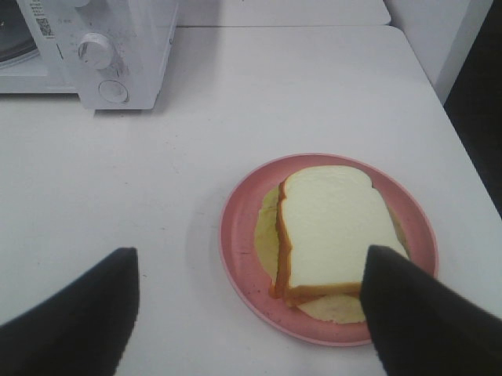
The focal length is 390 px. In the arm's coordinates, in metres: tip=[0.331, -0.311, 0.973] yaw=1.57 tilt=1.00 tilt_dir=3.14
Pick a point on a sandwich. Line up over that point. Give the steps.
Sandwich: pixel (329, 232)
Where the gripper would land: below the image
Error right in the image ~ 0.078 m
Error up in the image ~ 0.121 m
Image right, in the arm's axes = (cos(yaw), sin(yaw)) = (cos(1.57), sin(1.57)) = (0.001, 1.000)
Image up, in the arm's axes = (-sin(yaw), cos(yaw)) = (-1.000, 0.001)
Move = error right * image right + error up * image up = 0.078 * (0.001, 1.000) + 0.121 * (-1.000, 0.001) = (-0.121, 0.078) m
Target = tip + move = (0.331, -0.311) + (-0.121, 0.078) = (0.210, -0.233) m
Distance to move = sqrt((-0.121)**2 + 0.078**2) = 0.144 m
Already lined up (within 0.02 m)? 0.144 >= 0.02, so no
